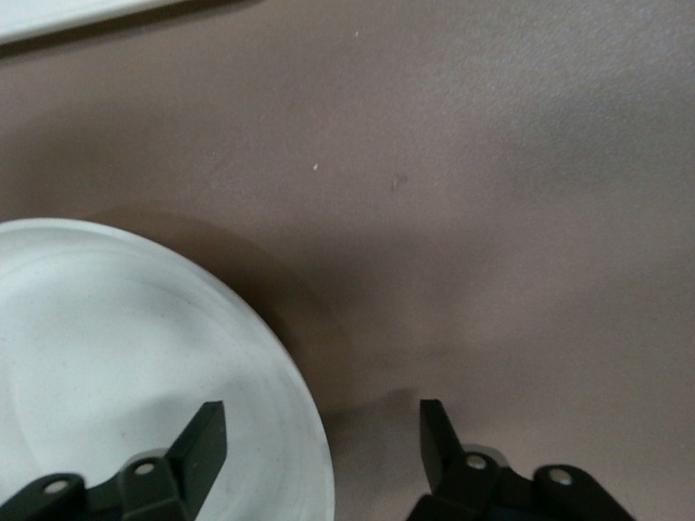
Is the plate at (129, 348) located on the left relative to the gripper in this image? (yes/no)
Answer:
yes
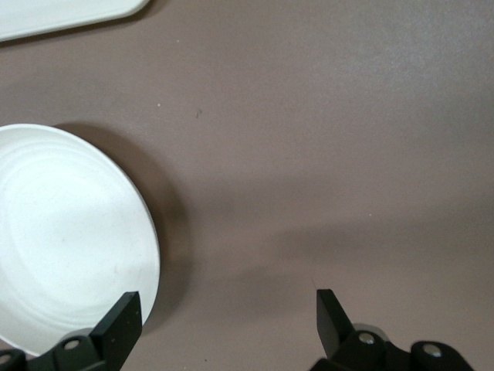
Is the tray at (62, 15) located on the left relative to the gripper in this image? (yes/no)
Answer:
yes
